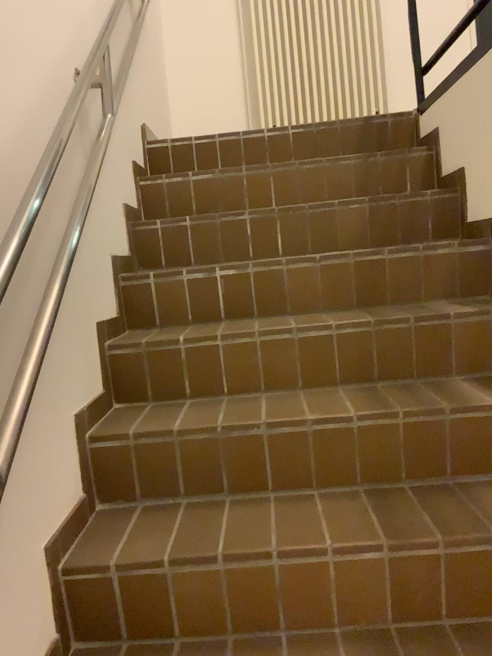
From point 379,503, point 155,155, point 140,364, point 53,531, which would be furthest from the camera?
point 155,155

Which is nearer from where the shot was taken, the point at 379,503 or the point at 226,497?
the point at 379,503

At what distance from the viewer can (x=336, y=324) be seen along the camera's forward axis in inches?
71.3

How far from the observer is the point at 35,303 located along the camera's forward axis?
4.02 feet

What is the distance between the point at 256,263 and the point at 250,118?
2.10m

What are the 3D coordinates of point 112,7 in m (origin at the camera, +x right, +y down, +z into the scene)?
(-0.49, -1.18, 2.37)

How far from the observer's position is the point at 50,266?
1.36 meters

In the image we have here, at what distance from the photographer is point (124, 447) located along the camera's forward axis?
61.6 inches

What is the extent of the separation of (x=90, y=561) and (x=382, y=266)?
4.04ft

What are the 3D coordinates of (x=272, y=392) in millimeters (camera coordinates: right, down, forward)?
(70, 173, 1770)

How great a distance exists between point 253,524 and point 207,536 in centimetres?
10

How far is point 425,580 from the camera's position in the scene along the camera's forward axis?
1.29m

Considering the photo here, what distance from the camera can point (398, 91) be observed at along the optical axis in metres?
3.86

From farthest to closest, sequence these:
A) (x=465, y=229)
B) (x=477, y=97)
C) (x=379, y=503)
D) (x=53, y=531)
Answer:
(x=465, y=229) > (x=477, y=97) > (x=379, y=503) > (x=53, y=531)

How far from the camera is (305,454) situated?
5.06 feet

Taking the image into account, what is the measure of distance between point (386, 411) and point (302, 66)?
9.49ft

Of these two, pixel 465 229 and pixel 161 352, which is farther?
pixel 465 229

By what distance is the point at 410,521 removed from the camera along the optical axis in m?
1.34

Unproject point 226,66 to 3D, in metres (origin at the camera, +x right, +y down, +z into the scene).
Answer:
(-0.12, -1.61, 3.98)

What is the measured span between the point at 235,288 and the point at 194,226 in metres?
0.39

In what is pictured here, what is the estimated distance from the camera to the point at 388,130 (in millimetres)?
2801

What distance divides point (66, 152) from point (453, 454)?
1.18m

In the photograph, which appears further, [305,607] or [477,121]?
[477,121]
